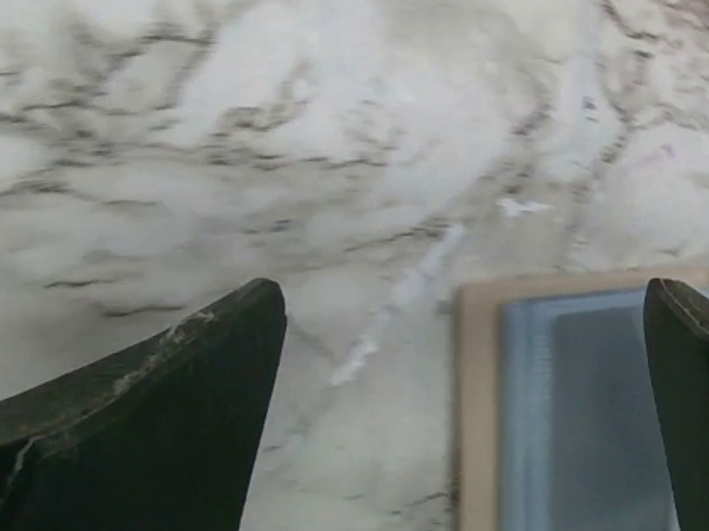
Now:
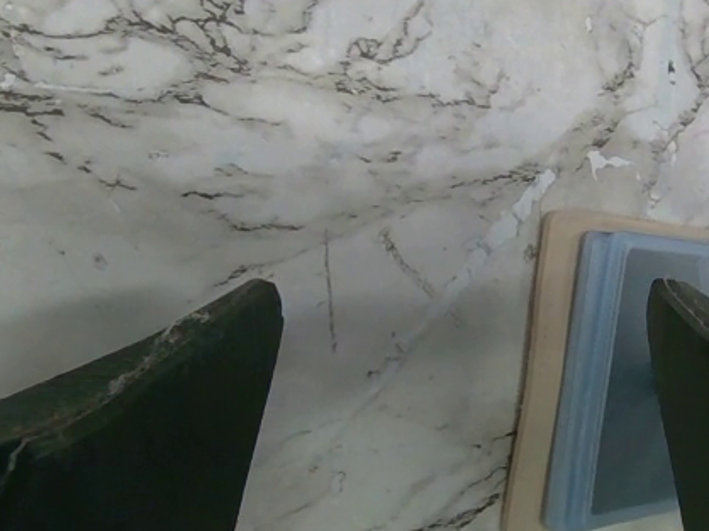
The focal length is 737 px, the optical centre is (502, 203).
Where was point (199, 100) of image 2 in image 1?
[59, 188]
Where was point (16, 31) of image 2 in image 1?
out of view
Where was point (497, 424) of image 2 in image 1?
[417, 489]
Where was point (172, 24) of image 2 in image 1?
[23, 113]
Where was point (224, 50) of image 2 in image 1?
[85, 133]
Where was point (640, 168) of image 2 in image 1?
[560, 211]
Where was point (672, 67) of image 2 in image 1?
[590, 103]
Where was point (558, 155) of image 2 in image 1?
[467, 206]
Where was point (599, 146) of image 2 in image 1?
[513, 193]
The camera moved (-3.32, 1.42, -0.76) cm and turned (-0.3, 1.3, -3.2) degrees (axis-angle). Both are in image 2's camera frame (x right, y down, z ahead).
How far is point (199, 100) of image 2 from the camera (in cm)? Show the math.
Match in image 1: (59, 188)
Lens distortion: small
With the camera's turn undone = (59, 188) rotated by (0.3, -1.3, 3.2) degrees = (37, 158)
Disparity in x = 37 − 199 = -162 px
Pixels from centre = 37 − 502 = -465 px
Depth = (focal length × move right − pixels from centre × move ahead) ÷ disparity = (737 × (-3.32) − (-465) × (-0.76)) ÷ (-162) = (-2446.84 − 353.4) ÷ (-162) = -2800.24 ÷ (-162) = 17.3 cm
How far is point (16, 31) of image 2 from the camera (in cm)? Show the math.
Match in image 1: out of view, so can't triangulate
Estimated depth ≈ 15.0 cm
